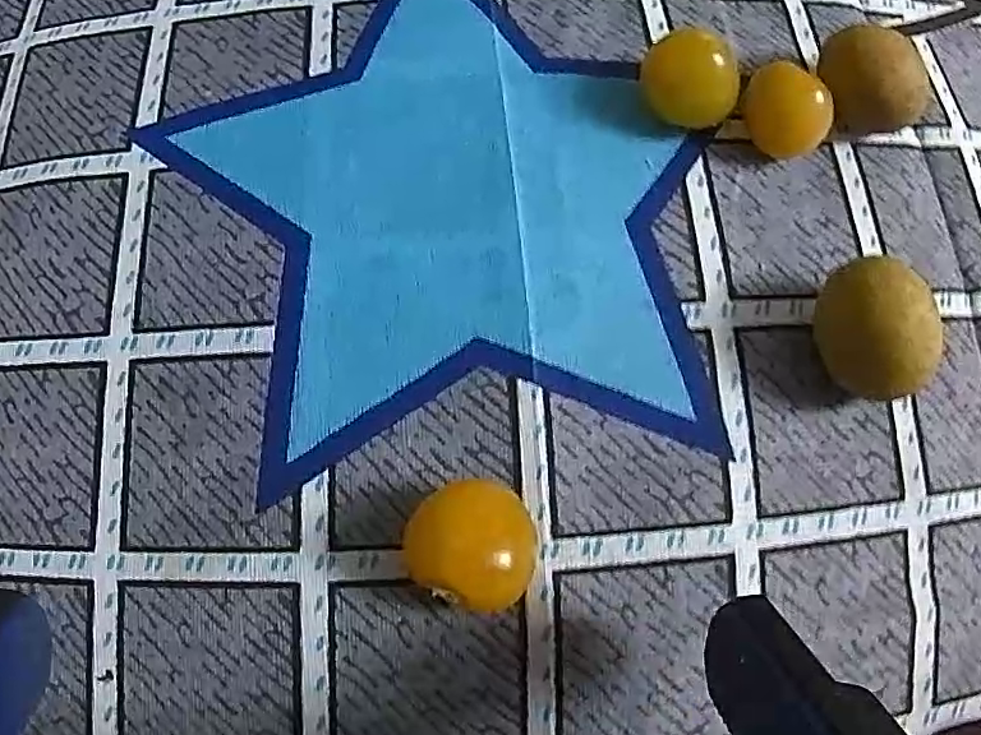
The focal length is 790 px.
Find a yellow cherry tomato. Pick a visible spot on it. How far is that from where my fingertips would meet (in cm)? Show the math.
Where the fingertips would meet: at (372, 575), depth ≈ 13.1 cm
Yellow cherry tomato: at (471, 546), depth ≈ 11.9 cm
Ahead = object depth − fingertip depth = 11.9 − 13.1 = -1.2 cm
Right of the fingertips ≈ 1.5 cm
Down from the fingertips ≈ -0.7 cm
Total distance = √(ahead² + right² + down²) = √((-1.2)² + 1.5² + (-0.7)²) = 2.0 cm
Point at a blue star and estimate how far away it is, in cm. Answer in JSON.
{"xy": [469, 227], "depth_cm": 15.3}
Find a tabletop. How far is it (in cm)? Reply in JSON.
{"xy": [213, 725], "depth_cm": 12.9}
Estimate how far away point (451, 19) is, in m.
0.17
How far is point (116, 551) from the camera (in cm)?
14.0
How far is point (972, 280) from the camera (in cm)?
14.0
